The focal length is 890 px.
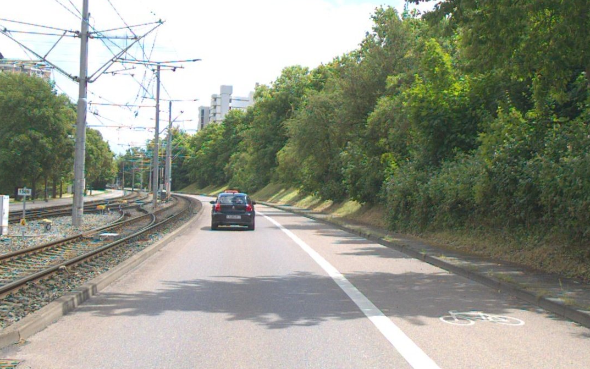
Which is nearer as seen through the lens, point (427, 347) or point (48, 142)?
point (427, 347)

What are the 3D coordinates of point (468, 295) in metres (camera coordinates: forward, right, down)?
(13.50, 2.64, 1.60)

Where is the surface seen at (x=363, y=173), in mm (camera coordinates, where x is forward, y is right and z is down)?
(44027, 3379, -519)

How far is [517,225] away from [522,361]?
12.7 m

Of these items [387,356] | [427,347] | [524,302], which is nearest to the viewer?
[387,356]

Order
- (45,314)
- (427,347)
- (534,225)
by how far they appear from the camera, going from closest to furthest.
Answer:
1. (427,347)
2. (45,314)
3. (534,225)

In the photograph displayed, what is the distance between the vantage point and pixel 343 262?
64.2ft

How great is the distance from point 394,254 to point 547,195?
520 centimetres

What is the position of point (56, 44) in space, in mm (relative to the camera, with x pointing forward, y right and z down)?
(34036, -9151, -5110)

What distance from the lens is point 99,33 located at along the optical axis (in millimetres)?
34289

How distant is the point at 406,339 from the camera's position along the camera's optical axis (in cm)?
936

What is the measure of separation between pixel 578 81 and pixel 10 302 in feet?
46.6

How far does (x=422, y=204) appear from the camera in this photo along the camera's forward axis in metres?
28.3

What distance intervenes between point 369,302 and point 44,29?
991 inches

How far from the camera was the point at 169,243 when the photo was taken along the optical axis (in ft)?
82.6

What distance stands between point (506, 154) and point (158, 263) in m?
8.12

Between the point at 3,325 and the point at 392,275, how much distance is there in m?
8.90

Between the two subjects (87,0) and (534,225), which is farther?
(87,0)

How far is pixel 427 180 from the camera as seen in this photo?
1152 inches

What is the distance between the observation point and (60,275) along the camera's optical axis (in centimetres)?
1563

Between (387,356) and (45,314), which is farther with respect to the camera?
(45,314)

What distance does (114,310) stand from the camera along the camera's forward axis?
11.3m

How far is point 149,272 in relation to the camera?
53.8 feet
